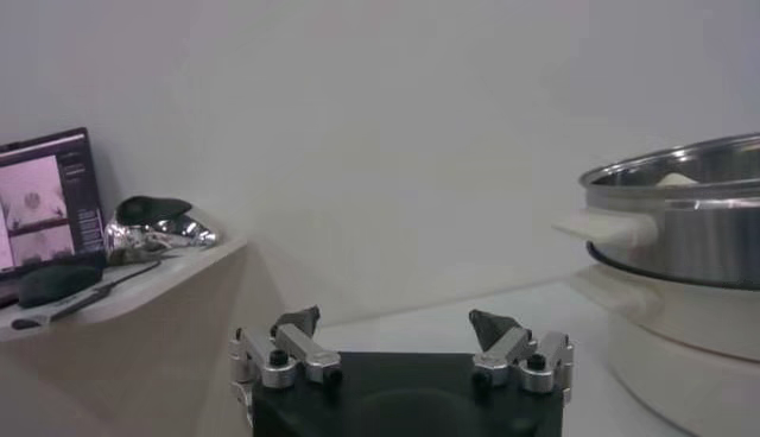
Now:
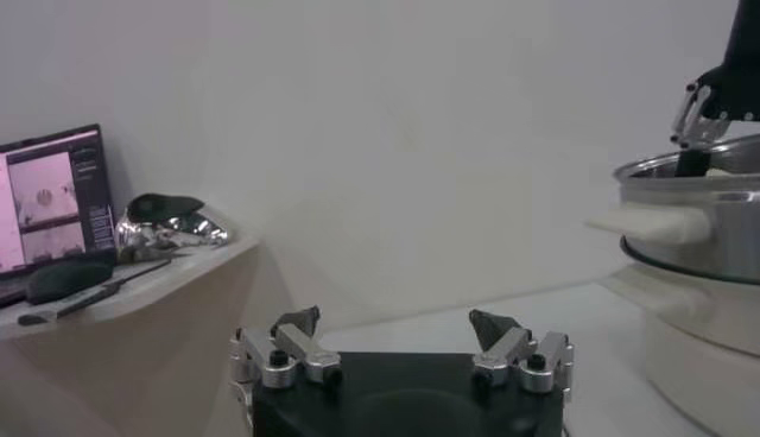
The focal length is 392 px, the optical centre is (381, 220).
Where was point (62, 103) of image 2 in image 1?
[48, 107]
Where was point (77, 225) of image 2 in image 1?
[66, 227]
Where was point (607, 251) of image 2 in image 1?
[583, 248]
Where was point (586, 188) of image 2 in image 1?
[563, 188]
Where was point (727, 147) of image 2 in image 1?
[683, 153]
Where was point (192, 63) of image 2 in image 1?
[179, 67]
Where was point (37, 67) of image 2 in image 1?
[21, 70]
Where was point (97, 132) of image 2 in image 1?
[84, 135]
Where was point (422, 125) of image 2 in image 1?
[405, 127]
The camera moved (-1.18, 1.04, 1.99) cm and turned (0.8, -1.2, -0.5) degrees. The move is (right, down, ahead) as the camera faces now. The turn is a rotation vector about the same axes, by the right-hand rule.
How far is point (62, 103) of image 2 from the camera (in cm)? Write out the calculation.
Same point in image 1: (48, 107)
Lens distortion: small
With the camera's turn undone = (48, 107) rotated by (-0.8, 1.2, 0.5) degrees = (64, 112)
Parallax in y = 112 - 103 = 9 px, too small to triangulate
Depth ≈ 71.6 cm
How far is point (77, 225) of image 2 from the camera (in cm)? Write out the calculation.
Same point in image 1: (66, 227)
Lens distortion: small
With the camera's turn undone = (66, 227) rotated by (-0.8, 1.2, 0.5) degrees = (79, 230)
Parallax in y = 230 - 225 = 5 px, too small to triangulate
Depth ≈ 69.1 cm
